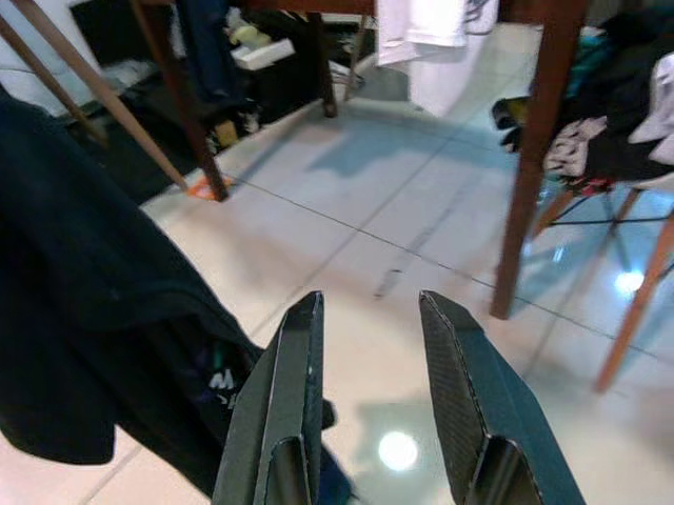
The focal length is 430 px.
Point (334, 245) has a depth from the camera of 116cm.
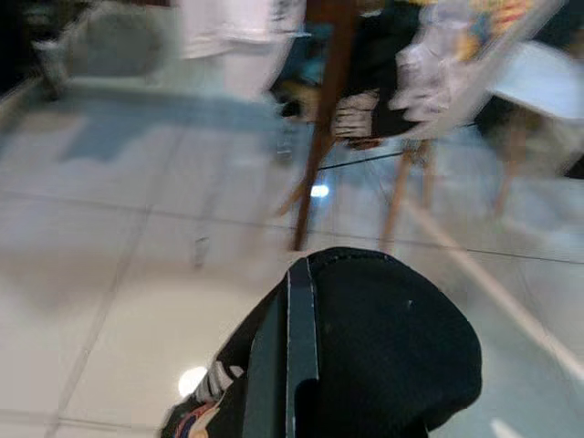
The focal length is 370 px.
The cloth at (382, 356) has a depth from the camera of 8cm.
